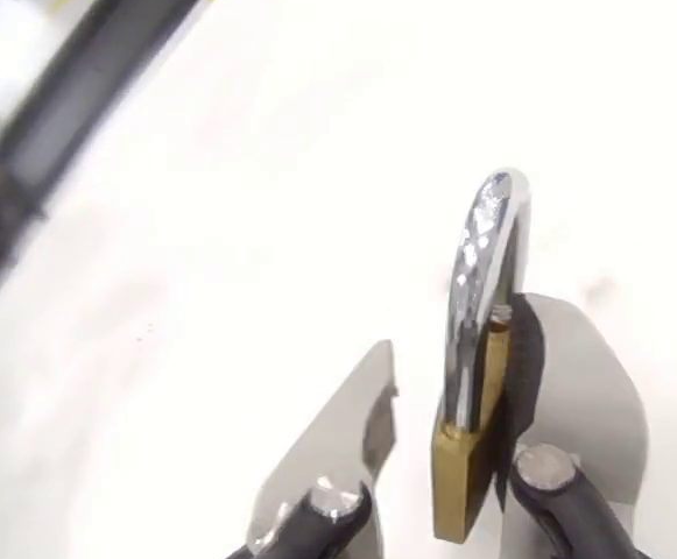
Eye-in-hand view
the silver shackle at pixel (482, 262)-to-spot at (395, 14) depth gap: 190 mm
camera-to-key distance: no key in view
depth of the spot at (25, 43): 2546 mm
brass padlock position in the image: (464, 475)
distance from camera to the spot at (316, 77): 303 mm
